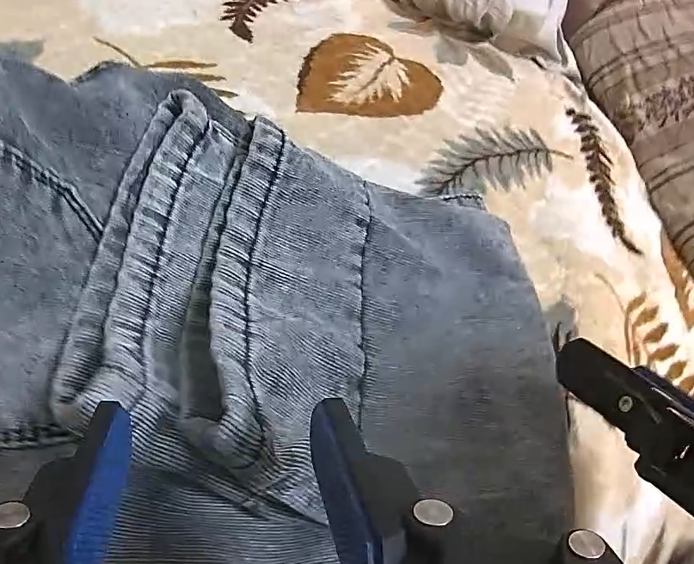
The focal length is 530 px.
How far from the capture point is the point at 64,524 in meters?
0.065

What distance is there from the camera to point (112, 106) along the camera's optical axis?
20.3 centimetres

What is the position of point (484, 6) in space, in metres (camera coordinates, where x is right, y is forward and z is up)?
(0.169, 0.522, 0.299)

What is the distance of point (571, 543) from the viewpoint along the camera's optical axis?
0.073 metres

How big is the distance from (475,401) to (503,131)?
1.033 feet

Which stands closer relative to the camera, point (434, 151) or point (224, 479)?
point (224, 479)

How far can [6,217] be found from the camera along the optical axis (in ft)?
0.508

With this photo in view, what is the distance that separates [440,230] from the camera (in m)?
0.278

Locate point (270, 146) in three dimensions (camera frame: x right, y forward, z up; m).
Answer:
(-0.033, 0.233, 0.061)

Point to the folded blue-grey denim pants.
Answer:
[58,292]

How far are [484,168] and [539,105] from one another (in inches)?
8.03

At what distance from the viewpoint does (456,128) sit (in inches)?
16.67

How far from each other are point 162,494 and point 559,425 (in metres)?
0.172

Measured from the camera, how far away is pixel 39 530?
0.062 meters

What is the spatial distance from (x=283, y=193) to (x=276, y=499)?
13.0cm

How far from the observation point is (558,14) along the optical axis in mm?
579

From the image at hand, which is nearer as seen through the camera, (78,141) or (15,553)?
(15,553)

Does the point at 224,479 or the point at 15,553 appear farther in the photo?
the point at 224,479
